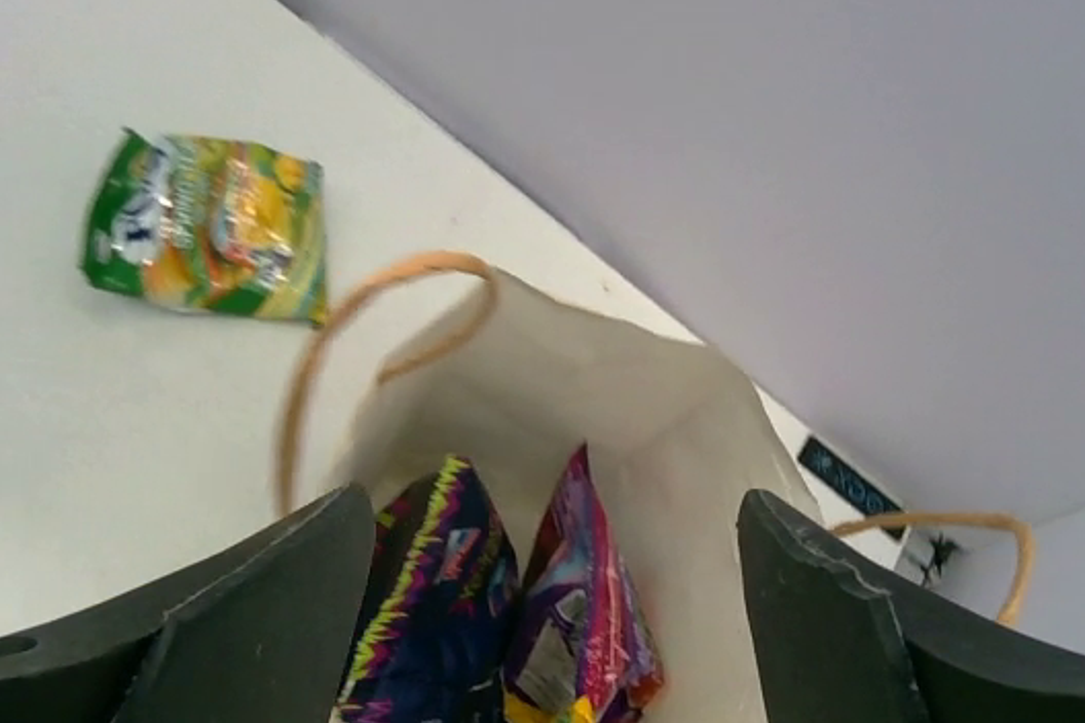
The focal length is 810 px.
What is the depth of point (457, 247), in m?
0.636
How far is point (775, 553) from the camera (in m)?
0.123
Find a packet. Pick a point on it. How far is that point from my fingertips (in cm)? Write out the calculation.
Where the fingertips would meet: at (554, 508), depth ≈ 14.9 cm
Packet: at (202, 222), depth ≈ 51.9 cm
Ahead = object depth - fingertip depth = 51.9 - 14.9 = 37.0 cm
Right of the fingertips ≈ -24.4 cm
Down from the fingertips ≈ -14.4 cm
Straight-line distance = √(ahead² + right² + down²) = √(37.0² + (-24.4)² + (-14.4)²) = 46.6 cm
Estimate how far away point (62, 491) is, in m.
0.461
